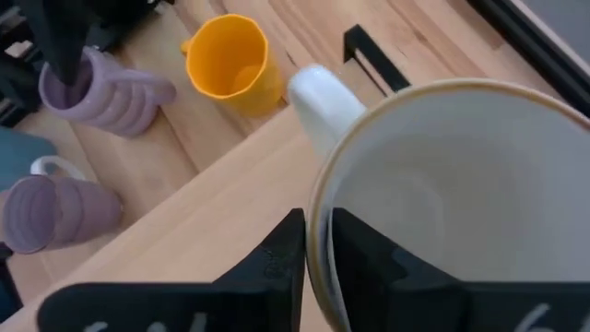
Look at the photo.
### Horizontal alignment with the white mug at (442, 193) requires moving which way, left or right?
Pretty sure it's right.

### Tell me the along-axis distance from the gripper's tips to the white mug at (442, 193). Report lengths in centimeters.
Around 1.2 centimeters to go.

